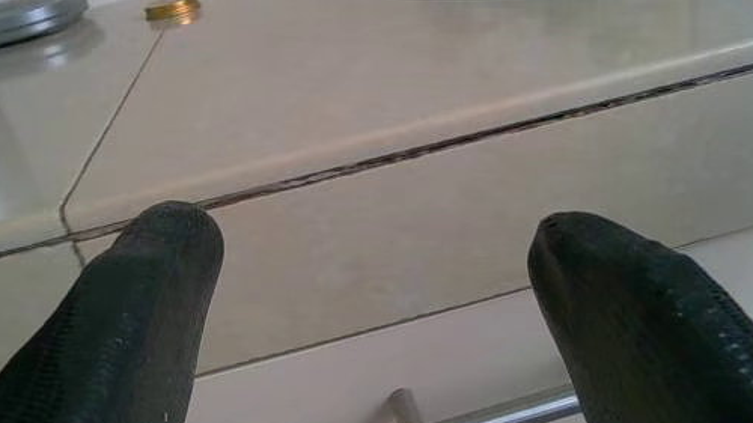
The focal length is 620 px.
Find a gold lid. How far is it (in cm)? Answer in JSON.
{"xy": [179, 9], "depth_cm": 54.7}
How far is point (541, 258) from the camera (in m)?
0.10
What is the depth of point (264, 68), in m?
0.33
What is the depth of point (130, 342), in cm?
6.4
